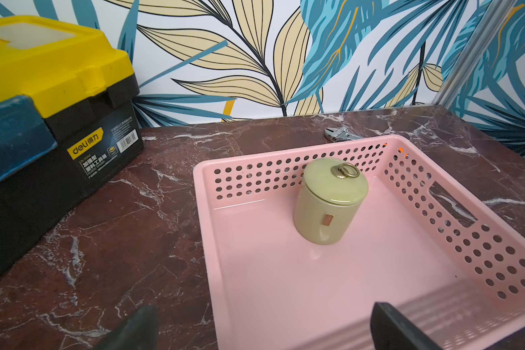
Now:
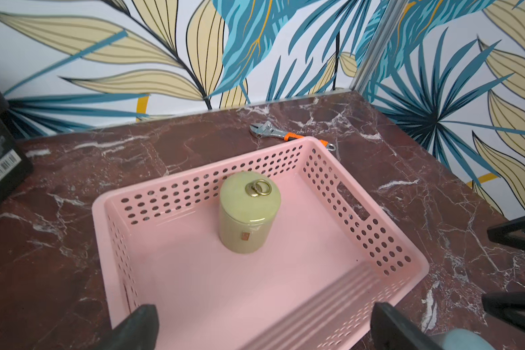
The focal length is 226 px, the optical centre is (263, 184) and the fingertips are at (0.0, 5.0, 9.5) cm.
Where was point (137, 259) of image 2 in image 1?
[218, 230]
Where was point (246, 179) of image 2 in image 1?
[331, 162]
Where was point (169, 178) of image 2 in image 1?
[257, 156]
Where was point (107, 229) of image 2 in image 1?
[205, 193]
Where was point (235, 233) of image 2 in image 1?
[315, 217]
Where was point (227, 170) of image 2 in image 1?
[308, 158]
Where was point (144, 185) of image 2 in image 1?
[235, 159]
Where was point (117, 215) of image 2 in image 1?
[209, 184]
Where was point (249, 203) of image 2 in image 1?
[336, 183]
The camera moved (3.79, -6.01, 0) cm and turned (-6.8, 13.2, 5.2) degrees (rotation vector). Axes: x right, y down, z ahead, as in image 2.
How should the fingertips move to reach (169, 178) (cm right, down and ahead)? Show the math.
Match in image 1: (257, 156)
Lens distortion: small
With the camera's turn undone = (257, 156) rotated by (6.8, -13.2, -5.2) degrees = (199, 130)
Disparity in y = 130 - 178 = -48 px
Pixels from centre = 130 - 184 = -54 px
Depth = (focal length * move down - pixels from centre * move ahead) / disparity = (226 * (-6.01) - (-54) * 0) / (-48) = (-1358.26 - 0) / (-48) = -1358.26 / (-48) = 28.3 cm
Right of the camera = (x - centre x) * depth / focal length = (169 - 263) * 28.3 / 226 = -11.8 cm
Down from the camera = (y - centre y) * depth / focal length = (178 - 184) * 28.3 / 226 = -0.8 cm
From the fingertips = (right, down, depth) - fingertips = (-11.8, -0.8, 28.3) - (0.0, 5.0, 9.5) = (-11.8, -5.8, 18.8) cm
Between the fingers? no
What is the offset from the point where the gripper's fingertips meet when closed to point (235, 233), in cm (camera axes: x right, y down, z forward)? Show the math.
Match in image 1: (315, 217)
Lens distortion: small
With the camera's turn undone = (315, 217) rotated by (6.8, -13.2, -5.2) degrees = (263, 187)
Disparity in y = 187 - 233 = -46 px
Pixels from centre = 187 - 184 = 3 px
Depth = (focal length * move down - pixels from centre * move ahead) / disparity = (226 * (-6.01) - 3 * 0) / (-46) = (-1358.26 - 0) / (-46) = -1358.26 / (-46) = 29.5 cm
Right of the camera ~ -3.6 cm
Down from the camera ~ 6.0 cm
From the fingertips = (right, down, depth) - fingertips = (-3.6, 6.0, 29.5) - (0.0, 5.0, 9.5) = (-3.6, 1.0, 20.0) cm
Between the fingers? no
